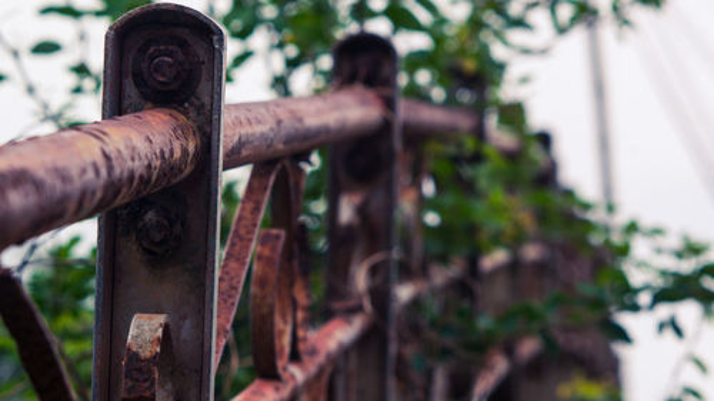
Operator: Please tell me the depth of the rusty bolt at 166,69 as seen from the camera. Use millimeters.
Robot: That's 751 mm.
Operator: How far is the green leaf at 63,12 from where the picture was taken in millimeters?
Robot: Depth: 1355 mm.
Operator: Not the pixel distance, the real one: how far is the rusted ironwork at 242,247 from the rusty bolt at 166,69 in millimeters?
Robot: Roughly 181 mm in a straight line.
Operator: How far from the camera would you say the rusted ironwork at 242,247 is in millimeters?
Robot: Its depth is about 892 mm.
